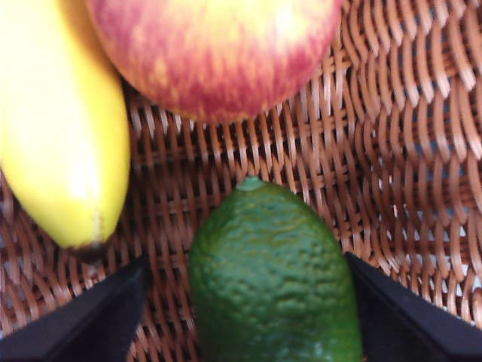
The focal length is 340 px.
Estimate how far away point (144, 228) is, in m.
0.144
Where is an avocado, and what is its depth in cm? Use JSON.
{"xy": [271, 280], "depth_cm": 9.2}
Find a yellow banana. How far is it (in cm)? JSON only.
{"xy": [61, 136], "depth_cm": 9.9}
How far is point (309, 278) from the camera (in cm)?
9.3
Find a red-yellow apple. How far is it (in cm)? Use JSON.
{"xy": [219, 53], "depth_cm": 8.1}
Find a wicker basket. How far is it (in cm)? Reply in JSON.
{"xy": [422, 151], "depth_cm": 11.9}
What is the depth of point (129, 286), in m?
0.103
